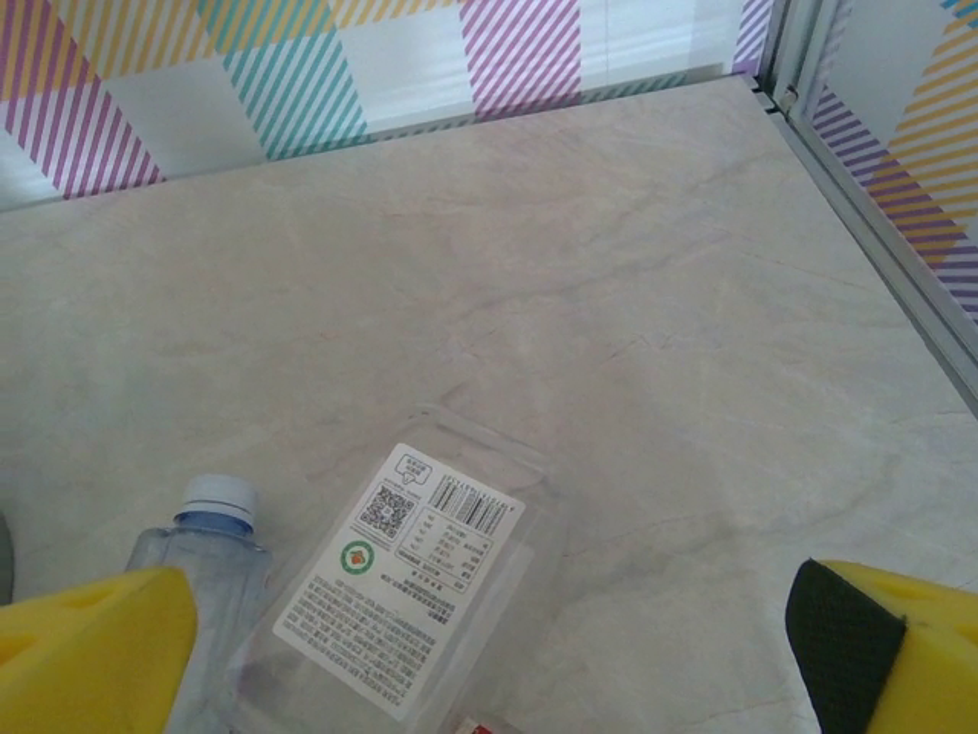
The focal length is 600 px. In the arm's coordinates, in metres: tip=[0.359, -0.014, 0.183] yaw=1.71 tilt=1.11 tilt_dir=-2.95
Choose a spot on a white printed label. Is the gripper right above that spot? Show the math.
White printed label: at (430, 574)
Spot straight below the gripper: (542, 732)
Gap right in the picture ~ -0.036 m
Gap up in the picture ~ 0.045 m
Picture right, in the arm's axes = (cos(yaw), sin(yaw)) = (cos(1.71), sin(1.71)) = (-0.139, 0.990)
Picture up, in the arm's axes = (-sin(yaw), cos(yaw)) = (-0.990, -0.139)
Move = gap right * picture right + gap up * picture up = -0.036 * (-0.139, 0.990) + 0.045 * (-0.990, -0.139) = (-0.040, -0.042) m
New position = tip + move = (0.359, -0.014) + (-0.040, -0.042) = (0.319, -0.056) m
Distance to move = sqrt((-0.040)**2 + (-0.042)**2) = 0.058 m
Lined up (within 0.02 m)? 0.058 >= 0.02, so no
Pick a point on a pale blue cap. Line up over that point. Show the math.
Pale blue cap: at (220, 491)
Spot straight below the gripper: (542, 732)
Gap right in the picture ~ -0.133 m
Gap up in the picture ~ 0.088 m
Picture right, in the arm's axes = (cos(yaw), sin(yaw)) = (cos(1.71), sin(1.71)) = (-0.139, 0.990)
Picture up, in the arm's axes = (-sin(yaw), cos(yaw)) = (-0.990, -0.139)
Move = gap right * picture right + gap up * picture up = -0.133 * (-0.139, 0.990) + 0.088 * (-0.990, -0.139) = (-0.069, -0.144) m
New position = tip + move = (0.359, -0.014) + (-0.069, -0.144) = (0.290, -0.158) m
Distance to move = sqrt((-0.069)**2 + (-0.144)**2) = 0.160 m
Already lined up (within 0.02 m)? 0.160 >= 0.02, so no
